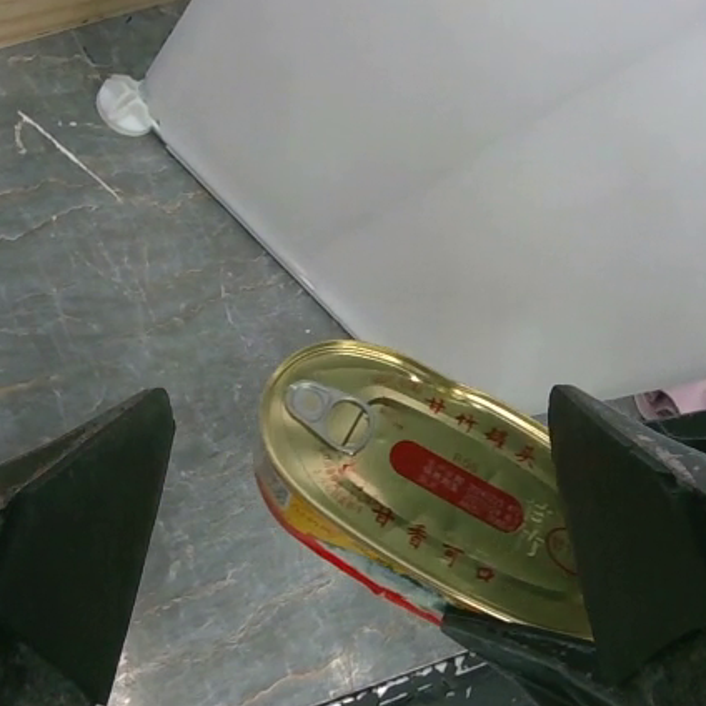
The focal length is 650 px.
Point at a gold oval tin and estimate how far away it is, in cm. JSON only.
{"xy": [428, 478], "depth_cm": 21.6}
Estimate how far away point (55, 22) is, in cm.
36.4
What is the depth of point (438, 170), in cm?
31.6
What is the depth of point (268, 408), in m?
0.217
